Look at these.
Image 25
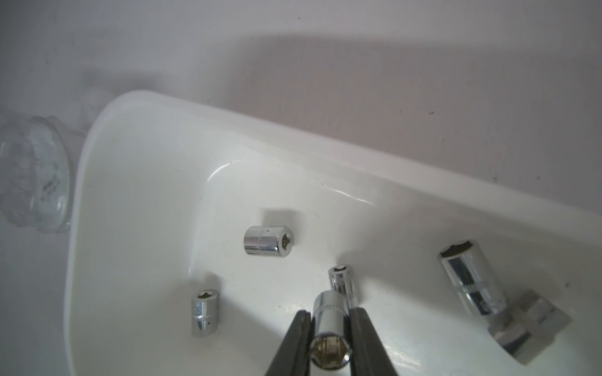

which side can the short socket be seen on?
Left
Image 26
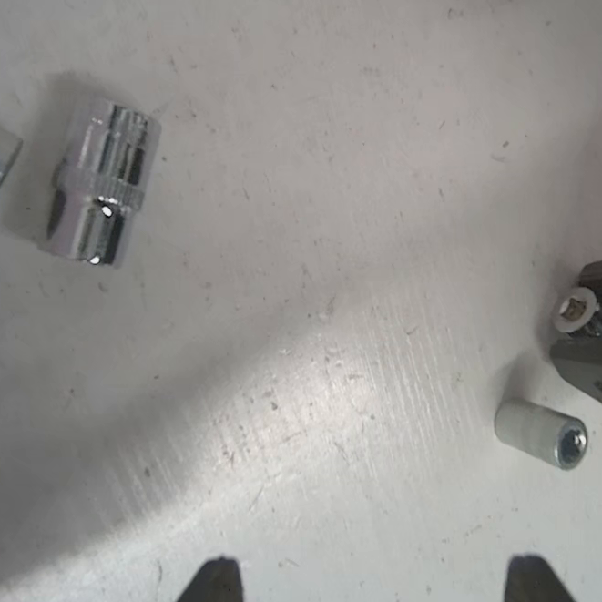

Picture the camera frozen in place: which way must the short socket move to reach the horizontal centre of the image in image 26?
Right
